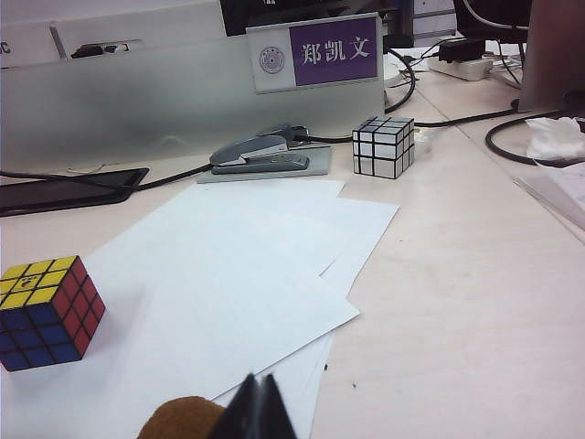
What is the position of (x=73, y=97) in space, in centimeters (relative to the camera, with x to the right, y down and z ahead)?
(-33.8, -18.2, 62.9)

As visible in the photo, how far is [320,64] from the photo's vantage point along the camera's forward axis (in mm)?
593

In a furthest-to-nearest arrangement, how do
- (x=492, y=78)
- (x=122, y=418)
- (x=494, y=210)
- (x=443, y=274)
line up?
(x=492, y=78) → (x=494, y=210) → (x=443, y=274) → (x=122, y=418)

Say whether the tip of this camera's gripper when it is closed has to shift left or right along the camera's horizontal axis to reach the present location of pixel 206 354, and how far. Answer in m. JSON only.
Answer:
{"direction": "left", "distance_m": 0.057}

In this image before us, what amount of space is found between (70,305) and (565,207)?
441 millimetres

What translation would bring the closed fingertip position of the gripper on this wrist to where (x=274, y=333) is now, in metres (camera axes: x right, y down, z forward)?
(-0.008, 0.049, 0.214)

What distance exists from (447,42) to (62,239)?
29.85 inches

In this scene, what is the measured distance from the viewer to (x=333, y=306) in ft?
1.070

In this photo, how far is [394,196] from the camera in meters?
0.465

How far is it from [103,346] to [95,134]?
0.443 metres

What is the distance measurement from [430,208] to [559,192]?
129 mm

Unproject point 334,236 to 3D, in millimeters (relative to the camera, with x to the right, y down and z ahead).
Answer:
(36, 18, 411)

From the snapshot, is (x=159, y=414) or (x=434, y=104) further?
(x=434, y=104)

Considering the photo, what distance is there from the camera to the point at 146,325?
0.336m

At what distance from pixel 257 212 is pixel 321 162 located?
136mm

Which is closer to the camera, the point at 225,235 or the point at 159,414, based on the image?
the point at 159,414

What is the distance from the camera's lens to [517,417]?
232 millimetres

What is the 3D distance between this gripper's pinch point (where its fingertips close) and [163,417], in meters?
0.140

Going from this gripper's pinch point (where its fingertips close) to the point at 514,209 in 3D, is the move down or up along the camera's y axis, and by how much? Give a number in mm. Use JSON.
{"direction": "up", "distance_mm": 45}

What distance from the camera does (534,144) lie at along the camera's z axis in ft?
1.666

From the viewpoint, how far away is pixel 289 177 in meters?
0.545

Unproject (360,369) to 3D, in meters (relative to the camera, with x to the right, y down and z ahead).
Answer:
(0.041, 0.099, 0.273)

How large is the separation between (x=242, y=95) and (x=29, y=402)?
468 millimetres

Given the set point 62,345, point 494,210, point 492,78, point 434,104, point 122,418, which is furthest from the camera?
point 492,78

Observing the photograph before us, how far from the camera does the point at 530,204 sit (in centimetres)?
41.5

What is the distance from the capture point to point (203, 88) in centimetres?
61.8

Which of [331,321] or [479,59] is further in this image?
[479,59]
